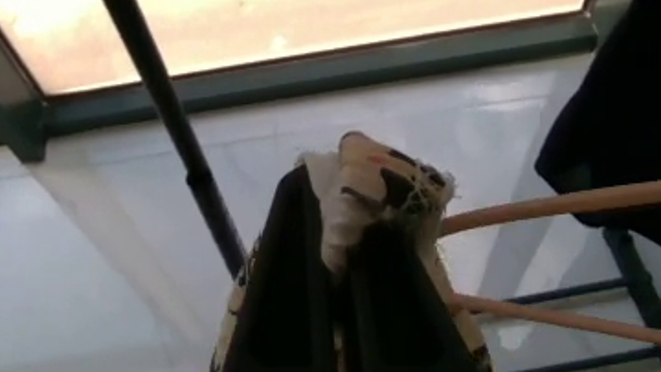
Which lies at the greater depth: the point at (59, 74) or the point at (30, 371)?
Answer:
the point at (59, 74)
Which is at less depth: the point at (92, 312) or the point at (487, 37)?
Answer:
the point at (92, 312)
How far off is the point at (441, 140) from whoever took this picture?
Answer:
1.41m
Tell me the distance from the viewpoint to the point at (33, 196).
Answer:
1.37m
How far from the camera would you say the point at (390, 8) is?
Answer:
1.43m
